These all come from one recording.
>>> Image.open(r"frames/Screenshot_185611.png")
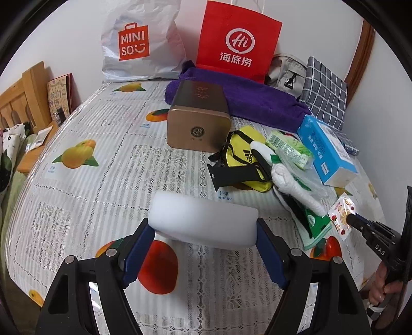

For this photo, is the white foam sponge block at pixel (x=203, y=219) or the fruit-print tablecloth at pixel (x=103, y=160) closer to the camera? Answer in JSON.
{"estimate": "white foam sponge block"}
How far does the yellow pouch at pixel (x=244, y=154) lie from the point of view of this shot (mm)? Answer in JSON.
{"estimate_mm": 216}
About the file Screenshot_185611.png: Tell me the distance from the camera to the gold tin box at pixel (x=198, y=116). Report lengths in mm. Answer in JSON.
{"estimate_mm": 182}
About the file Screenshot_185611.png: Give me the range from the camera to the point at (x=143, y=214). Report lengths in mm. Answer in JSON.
{"estimate_mm": 156}
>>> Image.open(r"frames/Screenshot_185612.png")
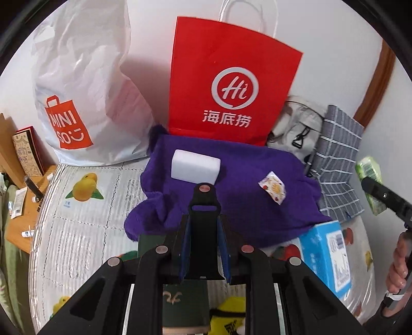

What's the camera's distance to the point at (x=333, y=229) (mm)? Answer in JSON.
{"estimate_mm": 215}
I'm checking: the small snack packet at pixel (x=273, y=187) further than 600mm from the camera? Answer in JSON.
{"estimate": false}
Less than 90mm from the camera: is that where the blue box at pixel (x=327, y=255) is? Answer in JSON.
{"estimate": false}
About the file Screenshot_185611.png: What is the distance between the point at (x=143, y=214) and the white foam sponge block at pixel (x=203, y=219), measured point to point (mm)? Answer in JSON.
{"estimate_mm": 82}
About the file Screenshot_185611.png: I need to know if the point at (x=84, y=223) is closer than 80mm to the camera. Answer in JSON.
{"estimate": false}
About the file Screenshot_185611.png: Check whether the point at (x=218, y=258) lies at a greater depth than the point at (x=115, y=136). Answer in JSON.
{"estimate": false}
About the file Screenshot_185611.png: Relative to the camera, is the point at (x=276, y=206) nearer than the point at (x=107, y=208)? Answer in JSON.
{"estimate": false}
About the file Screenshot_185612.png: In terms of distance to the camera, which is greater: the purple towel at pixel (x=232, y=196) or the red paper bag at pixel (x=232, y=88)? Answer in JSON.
{"estimate": "purple towel"}
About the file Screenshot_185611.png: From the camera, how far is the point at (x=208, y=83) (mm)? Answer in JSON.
{"estimate_mm": 247}
